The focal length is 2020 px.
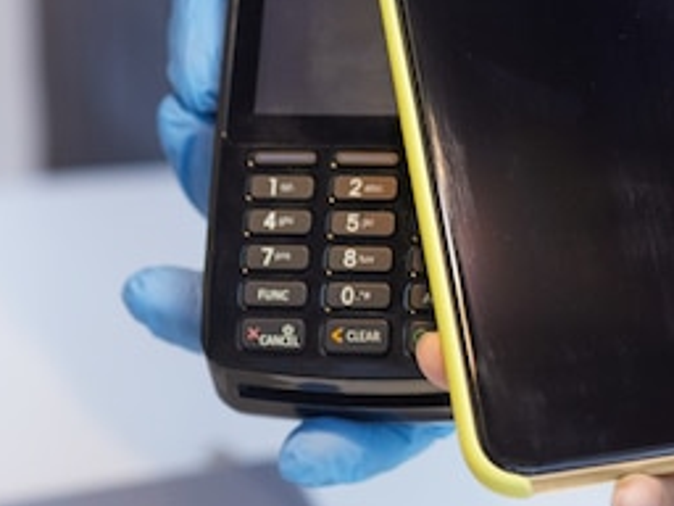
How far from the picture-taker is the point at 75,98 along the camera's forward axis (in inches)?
44.8

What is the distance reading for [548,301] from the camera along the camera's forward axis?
49 centimetres

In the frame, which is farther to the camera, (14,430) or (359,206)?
(14,430)

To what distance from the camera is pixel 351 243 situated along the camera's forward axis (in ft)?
1.79

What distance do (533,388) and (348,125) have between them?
0.39ft

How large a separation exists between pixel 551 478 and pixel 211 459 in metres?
0.24

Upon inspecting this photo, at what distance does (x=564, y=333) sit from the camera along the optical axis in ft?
1.59

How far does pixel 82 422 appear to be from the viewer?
0.71 meters

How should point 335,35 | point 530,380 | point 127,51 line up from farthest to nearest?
1. point 127,51
2. point 335,35
3. point 530,380

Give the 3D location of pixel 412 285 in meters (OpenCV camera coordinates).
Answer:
(0.02, 0.01, 0.54)

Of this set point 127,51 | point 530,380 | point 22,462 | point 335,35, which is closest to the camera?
point 530,380

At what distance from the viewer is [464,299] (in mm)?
489

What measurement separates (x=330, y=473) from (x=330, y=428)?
0.01 m

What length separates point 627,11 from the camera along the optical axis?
0.51 m

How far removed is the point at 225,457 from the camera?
27.3 inches

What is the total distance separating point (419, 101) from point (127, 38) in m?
0.60

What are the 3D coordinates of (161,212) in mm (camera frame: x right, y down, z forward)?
(-70, -16, 812)

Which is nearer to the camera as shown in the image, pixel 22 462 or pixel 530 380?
pixel 530 380

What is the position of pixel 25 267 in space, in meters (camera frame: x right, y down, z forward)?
(-0.12, 0.01, 0.79)

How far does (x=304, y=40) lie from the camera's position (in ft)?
1.90

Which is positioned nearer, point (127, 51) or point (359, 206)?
point (359, 206)

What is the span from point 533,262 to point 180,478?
0.70 ft

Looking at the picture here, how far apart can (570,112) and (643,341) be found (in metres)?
0.06
